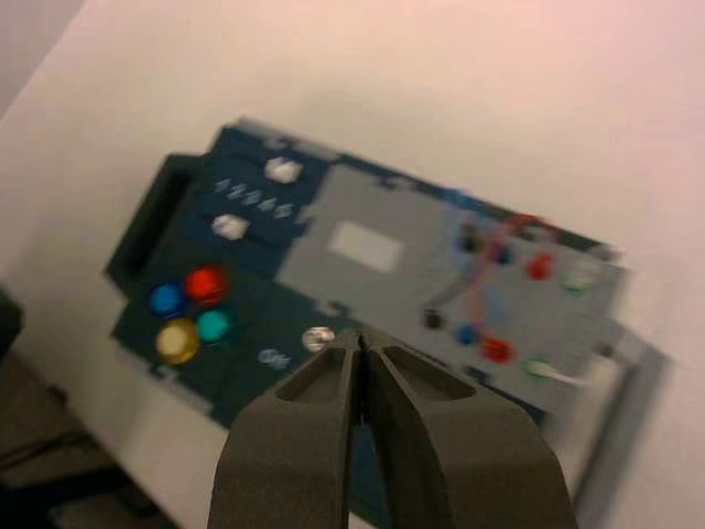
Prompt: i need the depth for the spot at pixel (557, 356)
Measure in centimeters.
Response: 27.9 centimeters

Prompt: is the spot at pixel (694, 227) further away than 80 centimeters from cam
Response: no

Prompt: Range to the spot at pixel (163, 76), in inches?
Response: 20.9 inches

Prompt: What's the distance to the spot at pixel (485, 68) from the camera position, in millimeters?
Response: 432 millimeters

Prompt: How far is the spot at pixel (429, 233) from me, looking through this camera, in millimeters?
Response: 318 millimeters

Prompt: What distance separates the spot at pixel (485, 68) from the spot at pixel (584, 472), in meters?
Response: 0.339 meters

